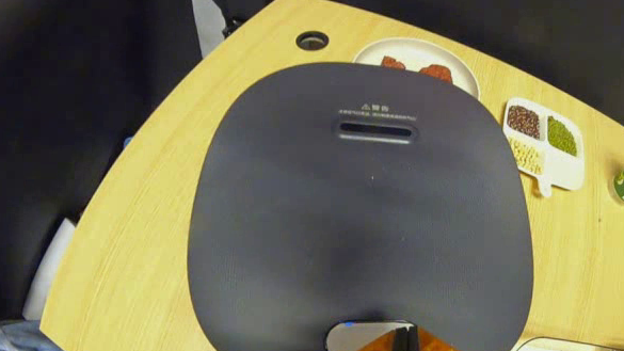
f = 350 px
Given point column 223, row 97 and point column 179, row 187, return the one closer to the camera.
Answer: point column 179, row 187
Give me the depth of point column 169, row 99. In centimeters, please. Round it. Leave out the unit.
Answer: 53
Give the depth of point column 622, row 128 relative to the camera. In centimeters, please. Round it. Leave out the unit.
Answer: 49
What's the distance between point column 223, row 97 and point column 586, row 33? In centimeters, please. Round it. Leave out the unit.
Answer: 61
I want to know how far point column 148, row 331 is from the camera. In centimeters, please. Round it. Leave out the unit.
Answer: 35
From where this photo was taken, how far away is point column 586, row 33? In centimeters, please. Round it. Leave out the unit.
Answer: 38
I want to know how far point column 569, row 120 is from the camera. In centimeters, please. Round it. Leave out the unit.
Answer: 46
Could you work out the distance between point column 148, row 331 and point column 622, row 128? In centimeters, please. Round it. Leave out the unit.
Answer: 93
